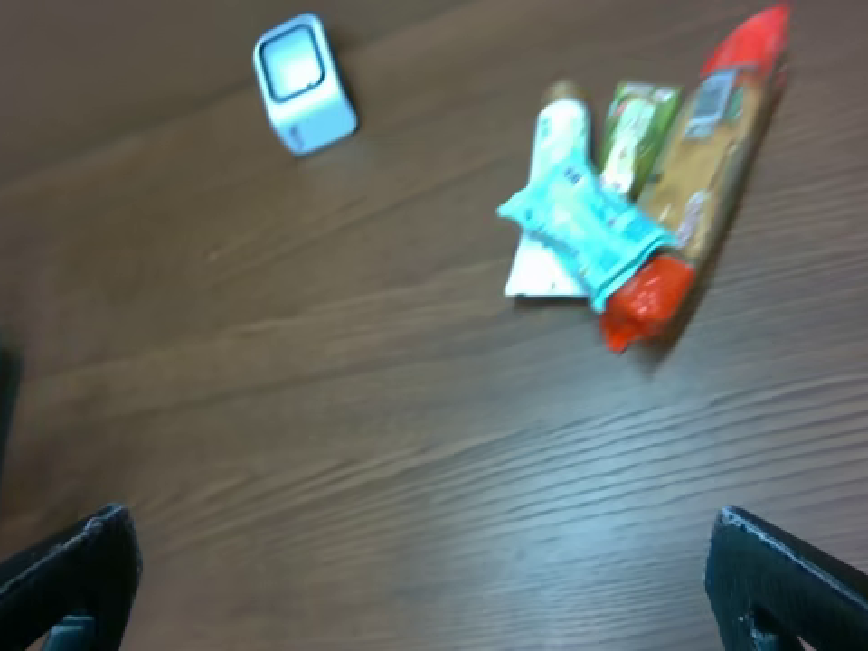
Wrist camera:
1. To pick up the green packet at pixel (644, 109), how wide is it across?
around 5.0 centimeters
